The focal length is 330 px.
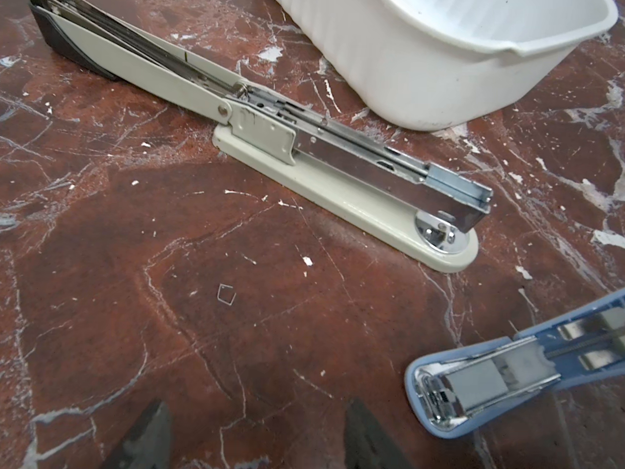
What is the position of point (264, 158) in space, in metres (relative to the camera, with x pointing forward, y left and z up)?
(0.183, 0.028, 0.040)

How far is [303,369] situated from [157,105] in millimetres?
165

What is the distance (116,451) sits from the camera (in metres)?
0.068

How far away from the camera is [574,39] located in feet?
0.653

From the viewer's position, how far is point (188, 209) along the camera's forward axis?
16.3 cm

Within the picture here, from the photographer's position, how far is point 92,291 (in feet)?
0.431

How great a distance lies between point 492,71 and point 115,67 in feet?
0.692

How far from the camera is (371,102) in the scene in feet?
0.745

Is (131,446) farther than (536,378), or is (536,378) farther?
(536,378)

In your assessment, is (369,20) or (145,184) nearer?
(145,184)

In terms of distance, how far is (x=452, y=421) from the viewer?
0.143 m

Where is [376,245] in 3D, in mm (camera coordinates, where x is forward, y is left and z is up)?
(184, -32, -5)

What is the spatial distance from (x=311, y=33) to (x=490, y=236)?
177 mm

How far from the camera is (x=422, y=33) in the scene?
0.176m

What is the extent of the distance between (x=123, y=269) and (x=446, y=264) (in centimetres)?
15.7

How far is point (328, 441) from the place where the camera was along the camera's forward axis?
13.3 cm

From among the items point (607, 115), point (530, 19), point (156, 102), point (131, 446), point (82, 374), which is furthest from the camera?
point (607, 115)

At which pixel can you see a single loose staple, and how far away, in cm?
(226, 294), 14.8 cm
